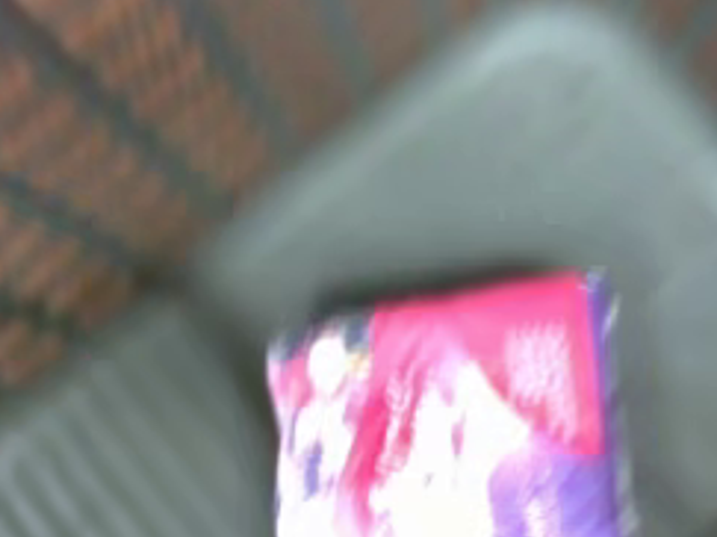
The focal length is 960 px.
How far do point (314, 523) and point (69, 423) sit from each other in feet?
0.38

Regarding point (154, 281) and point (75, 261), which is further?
point (154, 281)

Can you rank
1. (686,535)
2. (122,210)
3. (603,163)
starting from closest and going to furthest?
(122,210)
(686,535)
(603,163)

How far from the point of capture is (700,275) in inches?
14.70

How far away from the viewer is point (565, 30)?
1.275ft

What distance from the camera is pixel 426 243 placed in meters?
0.39

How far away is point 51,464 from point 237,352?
0.09 m

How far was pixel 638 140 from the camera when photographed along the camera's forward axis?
15.07 inches

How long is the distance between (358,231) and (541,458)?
0.12 m

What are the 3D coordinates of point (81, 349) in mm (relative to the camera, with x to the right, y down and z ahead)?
(-108, 33, 392)

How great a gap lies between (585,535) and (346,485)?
0.287ft

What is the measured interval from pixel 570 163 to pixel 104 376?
0.21m

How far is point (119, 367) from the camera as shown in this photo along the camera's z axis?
0.40 metres

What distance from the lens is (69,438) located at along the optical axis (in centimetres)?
39.7

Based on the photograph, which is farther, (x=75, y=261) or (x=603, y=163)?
(x=603, y=163)

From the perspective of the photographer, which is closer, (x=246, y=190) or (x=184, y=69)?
(x=184, y=69)

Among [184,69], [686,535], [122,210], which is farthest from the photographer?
[686,535]

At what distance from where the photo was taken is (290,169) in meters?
0.39

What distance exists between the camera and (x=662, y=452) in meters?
0.37

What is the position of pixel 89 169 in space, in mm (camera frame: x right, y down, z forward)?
(-79, -29, 301)

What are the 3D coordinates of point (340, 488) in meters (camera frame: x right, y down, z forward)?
(-0.006, 0.080, 0.347)

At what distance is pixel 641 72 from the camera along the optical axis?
0.38 m

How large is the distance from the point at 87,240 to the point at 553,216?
0.18 m
